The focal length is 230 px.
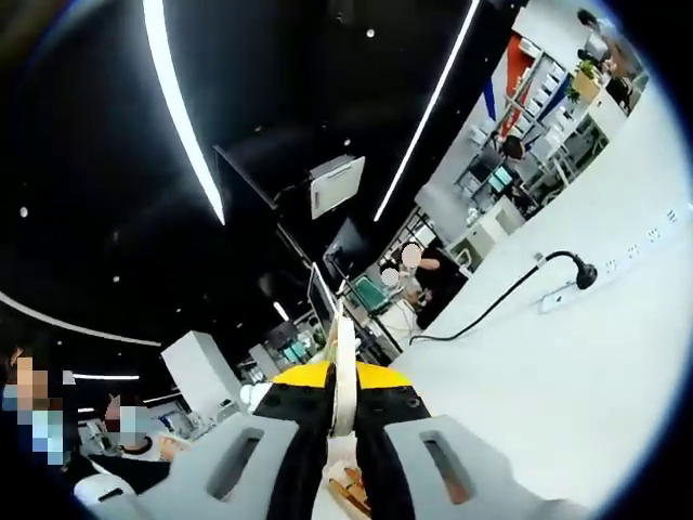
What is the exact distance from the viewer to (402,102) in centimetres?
271.1

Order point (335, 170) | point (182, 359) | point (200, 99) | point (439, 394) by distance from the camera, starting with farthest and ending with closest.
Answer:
point (182, 359) → point (335, 170) → point (200, 99) → point (439, 394)

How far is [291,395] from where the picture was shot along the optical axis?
0.243ft

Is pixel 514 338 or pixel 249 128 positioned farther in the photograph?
pixel 249 128

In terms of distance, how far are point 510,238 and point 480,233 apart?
7.596 ft

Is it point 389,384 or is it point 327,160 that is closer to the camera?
point 389,384

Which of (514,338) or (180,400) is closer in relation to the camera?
(514,338)

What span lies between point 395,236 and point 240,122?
14.570 feet

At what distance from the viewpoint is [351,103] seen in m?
2.40

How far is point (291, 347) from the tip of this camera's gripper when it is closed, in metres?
4.35

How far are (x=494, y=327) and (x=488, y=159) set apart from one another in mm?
3628

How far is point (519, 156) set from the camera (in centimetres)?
272.2

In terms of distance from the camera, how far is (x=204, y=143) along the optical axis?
1.87 meters

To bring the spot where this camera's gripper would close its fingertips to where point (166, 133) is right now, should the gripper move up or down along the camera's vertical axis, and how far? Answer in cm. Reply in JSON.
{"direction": "up", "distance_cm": 131.0}

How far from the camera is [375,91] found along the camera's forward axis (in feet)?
7.78

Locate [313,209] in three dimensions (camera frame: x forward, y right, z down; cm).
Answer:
(342.6, -45.4, -75.9)

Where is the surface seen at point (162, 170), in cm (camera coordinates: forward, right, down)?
(178.6, -197.2, -97.1)

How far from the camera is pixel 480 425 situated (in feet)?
0.48

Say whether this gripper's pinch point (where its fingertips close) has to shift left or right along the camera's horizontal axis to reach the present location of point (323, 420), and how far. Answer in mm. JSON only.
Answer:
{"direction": "left", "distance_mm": 18}

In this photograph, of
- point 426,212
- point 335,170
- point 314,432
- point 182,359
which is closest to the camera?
point 314,432

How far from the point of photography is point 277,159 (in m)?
2.61

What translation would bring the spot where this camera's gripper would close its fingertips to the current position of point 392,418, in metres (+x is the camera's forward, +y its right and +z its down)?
(-0.065, 0.005, -0.002)

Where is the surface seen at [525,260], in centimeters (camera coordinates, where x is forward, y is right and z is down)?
(41.0, 42.6, 0.3)

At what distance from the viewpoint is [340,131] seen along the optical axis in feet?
8.90

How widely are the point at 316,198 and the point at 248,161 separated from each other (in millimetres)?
1166

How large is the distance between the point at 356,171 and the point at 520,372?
3.38 meters

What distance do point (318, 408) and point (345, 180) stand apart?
340.1 cm
